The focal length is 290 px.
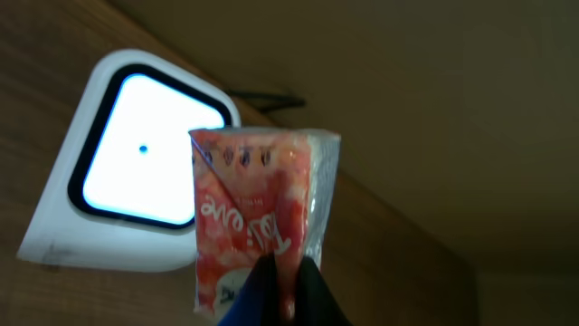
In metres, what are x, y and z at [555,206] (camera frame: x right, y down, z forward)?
(0.342, 0.056, 0.370)

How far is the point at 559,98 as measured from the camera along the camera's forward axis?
22.8 centimetres

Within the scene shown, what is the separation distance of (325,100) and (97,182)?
20.8 cm

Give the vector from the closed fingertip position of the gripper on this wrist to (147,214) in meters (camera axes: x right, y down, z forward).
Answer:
(-0.078, -0.006, 0.068)

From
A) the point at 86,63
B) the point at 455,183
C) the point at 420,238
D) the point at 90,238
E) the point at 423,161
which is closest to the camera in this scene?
the point at 90,238

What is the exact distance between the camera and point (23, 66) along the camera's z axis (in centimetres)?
19.2

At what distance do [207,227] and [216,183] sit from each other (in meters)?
0.016

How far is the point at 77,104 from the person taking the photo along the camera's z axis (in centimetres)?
20.8

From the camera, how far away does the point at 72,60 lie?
21.3cm

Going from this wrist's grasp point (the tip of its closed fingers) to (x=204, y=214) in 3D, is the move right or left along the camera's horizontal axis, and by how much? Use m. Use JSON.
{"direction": "left", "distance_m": 0.027}

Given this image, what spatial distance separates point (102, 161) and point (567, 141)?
373mm

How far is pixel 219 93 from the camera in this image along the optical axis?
188 millimetres

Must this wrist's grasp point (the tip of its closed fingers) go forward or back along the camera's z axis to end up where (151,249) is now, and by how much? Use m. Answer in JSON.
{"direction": "forward", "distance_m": 0.071}

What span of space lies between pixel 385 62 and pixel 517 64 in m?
0.091

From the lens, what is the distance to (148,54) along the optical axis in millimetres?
159

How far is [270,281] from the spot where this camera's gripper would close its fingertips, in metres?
0.020

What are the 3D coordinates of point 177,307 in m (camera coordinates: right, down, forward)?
(-0.084, 0.112, 0.225)

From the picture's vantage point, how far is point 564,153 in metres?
0.282

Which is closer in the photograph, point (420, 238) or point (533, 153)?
point (533, 153)

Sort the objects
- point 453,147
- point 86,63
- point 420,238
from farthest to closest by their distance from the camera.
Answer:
point 420,238
point 453,147
point 86,63

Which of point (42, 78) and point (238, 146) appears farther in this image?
point (42, 78)

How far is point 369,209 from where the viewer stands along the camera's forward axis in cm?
44.3

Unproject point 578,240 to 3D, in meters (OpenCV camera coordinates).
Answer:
(0.444, 0.119, 0.444)

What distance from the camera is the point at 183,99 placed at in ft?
0.563

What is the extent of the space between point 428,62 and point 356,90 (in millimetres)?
63

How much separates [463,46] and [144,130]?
220 mm

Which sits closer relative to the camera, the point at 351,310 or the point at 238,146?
the point at 238,146
